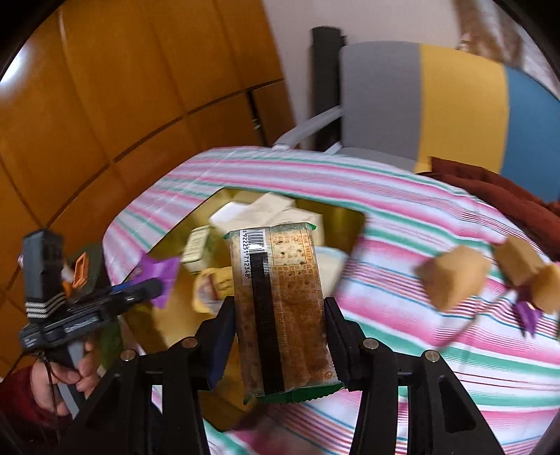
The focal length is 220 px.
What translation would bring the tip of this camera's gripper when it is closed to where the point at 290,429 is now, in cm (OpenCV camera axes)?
(1.0, 13.4, 1.6)

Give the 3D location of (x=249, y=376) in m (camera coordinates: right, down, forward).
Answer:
(-0.015, 0.066, 0.094)

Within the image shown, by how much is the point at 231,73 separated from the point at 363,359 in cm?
123.2

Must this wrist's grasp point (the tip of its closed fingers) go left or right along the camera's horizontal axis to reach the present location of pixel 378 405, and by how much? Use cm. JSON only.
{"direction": "right", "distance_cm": 2.8}

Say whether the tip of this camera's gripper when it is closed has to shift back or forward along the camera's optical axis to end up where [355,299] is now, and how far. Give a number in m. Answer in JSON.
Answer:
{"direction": "forward", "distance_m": 0.098}

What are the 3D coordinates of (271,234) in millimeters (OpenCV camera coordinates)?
(-4, -6, 123)

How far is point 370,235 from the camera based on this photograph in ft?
0.92

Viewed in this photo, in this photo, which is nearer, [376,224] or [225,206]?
[376,224]

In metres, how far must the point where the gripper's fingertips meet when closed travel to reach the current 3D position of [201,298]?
0.14

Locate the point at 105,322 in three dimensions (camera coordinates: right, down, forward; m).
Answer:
(-0.138, 0.062, 0.122)

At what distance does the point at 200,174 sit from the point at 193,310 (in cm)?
45.8

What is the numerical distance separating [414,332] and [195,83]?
1118 millimetres

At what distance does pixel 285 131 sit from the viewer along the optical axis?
4.228 ft

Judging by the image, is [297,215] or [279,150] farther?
[279,150]

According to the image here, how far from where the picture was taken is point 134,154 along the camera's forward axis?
65.9 centimetres

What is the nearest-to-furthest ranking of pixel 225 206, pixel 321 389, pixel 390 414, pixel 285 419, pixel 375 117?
pixel 390 414
pixel 321 389
pixel 285 419
pixel 225 206
pixel 375 117

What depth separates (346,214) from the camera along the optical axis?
0.26 metres

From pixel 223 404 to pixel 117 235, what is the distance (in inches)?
21.48

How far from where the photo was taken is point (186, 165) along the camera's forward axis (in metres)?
0.70

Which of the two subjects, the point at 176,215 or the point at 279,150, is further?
the point at 279,150

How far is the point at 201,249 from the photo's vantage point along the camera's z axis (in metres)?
0.29

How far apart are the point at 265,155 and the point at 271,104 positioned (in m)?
0.81

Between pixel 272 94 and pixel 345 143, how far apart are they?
0.58 metres

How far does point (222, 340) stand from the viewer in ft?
0.27

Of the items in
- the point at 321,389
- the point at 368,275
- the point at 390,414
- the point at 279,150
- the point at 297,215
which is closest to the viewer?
the point at 390,414

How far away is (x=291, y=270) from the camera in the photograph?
11.4cm

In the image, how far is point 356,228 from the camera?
264mm
